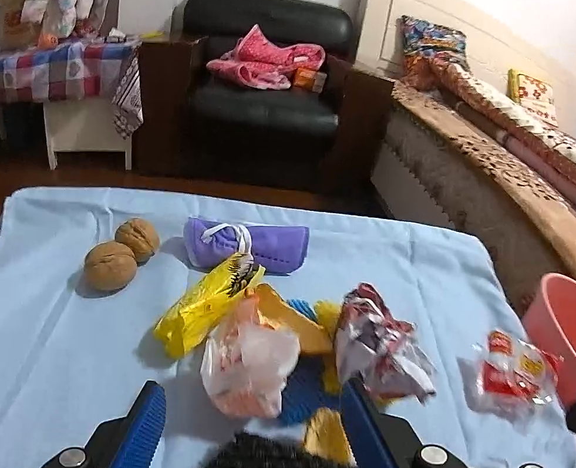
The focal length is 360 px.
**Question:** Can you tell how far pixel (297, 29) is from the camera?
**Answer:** 5.1 feet

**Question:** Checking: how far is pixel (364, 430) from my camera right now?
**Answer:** 0.3 feet

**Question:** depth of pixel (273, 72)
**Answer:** 4.6 feet

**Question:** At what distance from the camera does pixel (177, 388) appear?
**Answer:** 0.6 feet

